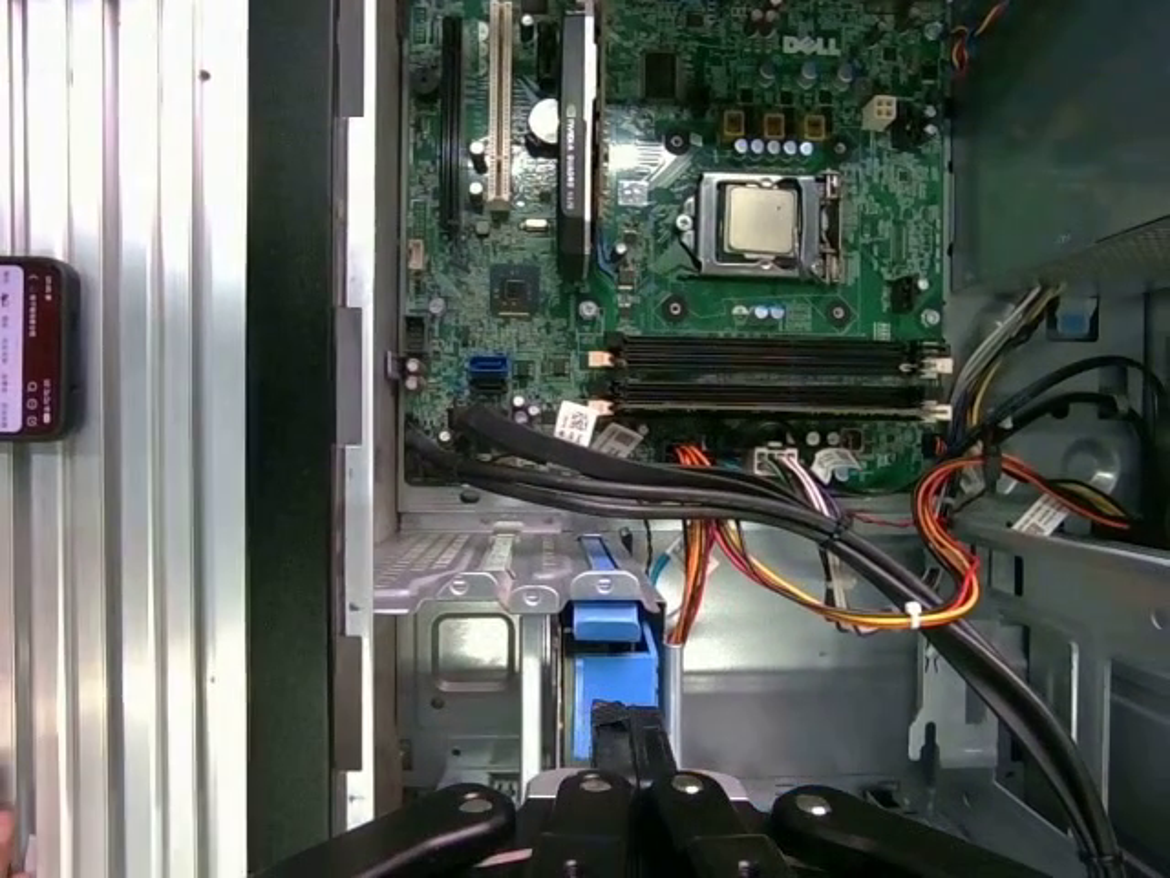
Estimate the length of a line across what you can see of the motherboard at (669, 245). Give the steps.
True size: about 24.3 cm
Endpoints: (404, 245), (944, 245)
Size in the image = 944 - 404 = 540 px
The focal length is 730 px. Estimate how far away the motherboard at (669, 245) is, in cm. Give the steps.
Distance = focal length * true size / size in the image = 730 * 24.3 / 540 = 32.9 cm
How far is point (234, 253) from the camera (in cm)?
32.8
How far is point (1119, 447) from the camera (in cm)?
34.2
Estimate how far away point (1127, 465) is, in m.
0.340
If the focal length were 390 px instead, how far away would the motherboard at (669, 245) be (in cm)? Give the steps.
Distance = focal length * true size / size in the image = 390 * 24.3 / 540 = 17.6 cm
